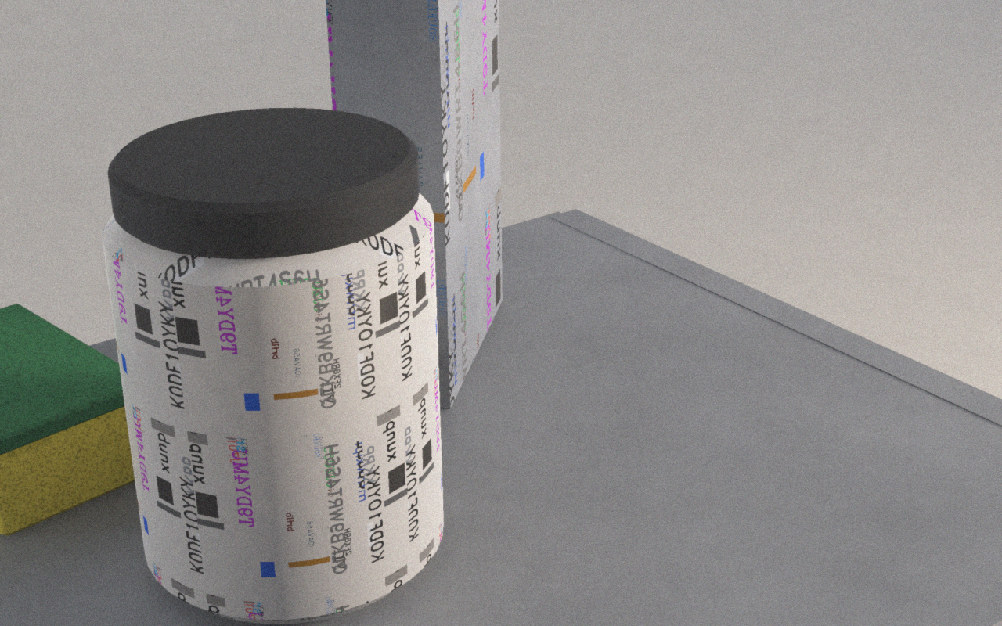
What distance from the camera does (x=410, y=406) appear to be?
0.403m

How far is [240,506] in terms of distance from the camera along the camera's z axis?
39.2cm

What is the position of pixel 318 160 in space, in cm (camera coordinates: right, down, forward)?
(-4.8, -4.0, 38.8)

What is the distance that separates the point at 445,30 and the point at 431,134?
0.034 meters

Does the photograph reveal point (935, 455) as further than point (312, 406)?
Yes

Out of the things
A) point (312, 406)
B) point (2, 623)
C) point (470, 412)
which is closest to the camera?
point (312, 406)

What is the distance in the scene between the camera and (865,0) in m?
2.368

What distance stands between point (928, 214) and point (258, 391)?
125.2 cm

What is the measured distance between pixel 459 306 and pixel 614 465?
0.273 ft

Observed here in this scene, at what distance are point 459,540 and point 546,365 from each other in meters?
0.120

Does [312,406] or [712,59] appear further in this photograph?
[712,59]

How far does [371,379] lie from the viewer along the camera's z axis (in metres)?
0.387

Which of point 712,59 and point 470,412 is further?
point 712,59

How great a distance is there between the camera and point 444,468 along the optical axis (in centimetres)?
49.0

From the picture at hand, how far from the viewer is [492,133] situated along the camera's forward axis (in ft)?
1.850

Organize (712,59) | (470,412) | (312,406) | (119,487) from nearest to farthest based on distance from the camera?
(312,406), (119,487), (470,412), (712,59)

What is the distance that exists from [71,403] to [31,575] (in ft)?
0.181

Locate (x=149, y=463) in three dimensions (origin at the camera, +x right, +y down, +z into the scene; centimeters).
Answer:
(-9.5, 4.1, 40.2)

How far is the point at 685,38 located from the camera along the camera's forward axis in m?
2.164

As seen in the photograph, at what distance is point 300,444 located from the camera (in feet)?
1.261

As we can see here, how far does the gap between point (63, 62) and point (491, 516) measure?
1780 mm

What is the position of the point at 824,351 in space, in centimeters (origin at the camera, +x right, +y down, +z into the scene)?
(12.3, 1.5, 56.5)

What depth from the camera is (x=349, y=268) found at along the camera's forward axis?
0.372 metres
